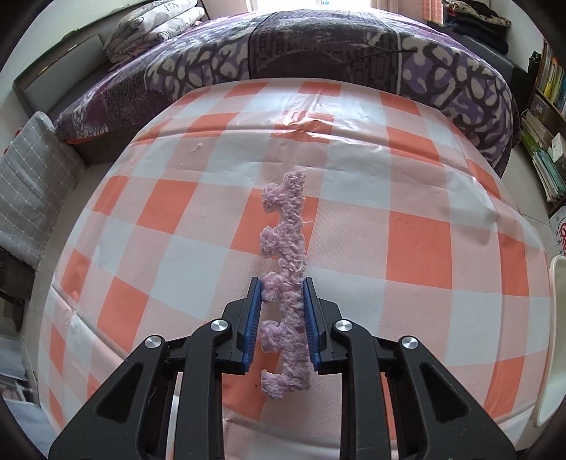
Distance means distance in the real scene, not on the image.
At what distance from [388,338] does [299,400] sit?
0.221 feet

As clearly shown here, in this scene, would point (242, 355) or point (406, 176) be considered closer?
point (242, 355)

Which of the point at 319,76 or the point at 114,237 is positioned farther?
the point at 319,76

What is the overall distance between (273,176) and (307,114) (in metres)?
0.090

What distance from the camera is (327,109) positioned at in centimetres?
21.8

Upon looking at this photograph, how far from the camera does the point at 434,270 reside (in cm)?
12.8

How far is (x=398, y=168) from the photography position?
0.166m

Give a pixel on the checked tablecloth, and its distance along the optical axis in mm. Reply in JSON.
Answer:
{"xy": [407, 248], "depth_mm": 140}

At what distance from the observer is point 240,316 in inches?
3.19

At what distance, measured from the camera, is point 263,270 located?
0.147m

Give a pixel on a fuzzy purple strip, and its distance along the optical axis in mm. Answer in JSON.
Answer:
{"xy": [285, 248], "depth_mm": 117}

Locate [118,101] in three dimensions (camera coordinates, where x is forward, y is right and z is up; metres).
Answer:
(0.409, -0.476, 0.376)

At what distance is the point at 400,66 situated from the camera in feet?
0.779

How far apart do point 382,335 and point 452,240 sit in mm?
94

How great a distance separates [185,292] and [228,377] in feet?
0.227

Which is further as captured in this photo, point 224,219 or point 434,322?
point 224,219

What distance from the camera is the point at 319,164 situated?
18.0 cm

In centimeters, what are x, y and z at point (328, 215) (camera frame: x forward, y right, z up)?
(16.1, 3.4, 1.2)

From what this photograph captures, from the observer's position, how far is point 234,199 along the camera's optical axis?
0.584ft

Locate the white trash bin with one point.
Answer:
[557, 336]
